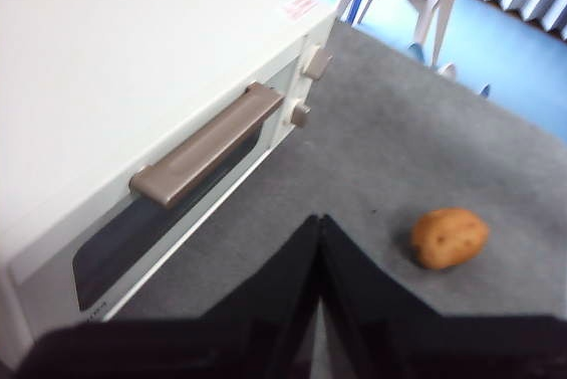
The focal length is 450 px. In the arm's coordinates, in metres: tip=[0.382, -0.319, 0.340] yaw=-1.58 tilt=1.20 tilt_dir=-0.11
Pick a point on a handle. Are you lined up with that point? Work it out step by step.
Handle: pixel (209, 143)
Spot straight below the gripper: below the image
Error right in the image ≈ -0.046 m
Error up in the image ≈ 0.151 m
Image right, in the arm's axes = (cos(yaw), sin(yaw)) = (cos(-1.58), sin(-1.58)) = (-0.009, -1.000)
Image up, in the arm's axes = (-sin(yaw), cos(yaw)) = (1.000, -0.009)
Move = error right · image right + error up · image up = -0.046 · (-0.009, -1.000) + 0.151 · (1.000, -0.009) = (0.151, 0.045) m
Goal = tip + move = (0.382, -0.319) + (0.151, 0.045) = (0.533, -0.274) m
Distance to move = √(0.151² + 0.045²) = 0.158 m
Lined up (within 0.02 m)? 0.158 ≥ 0.02, so no
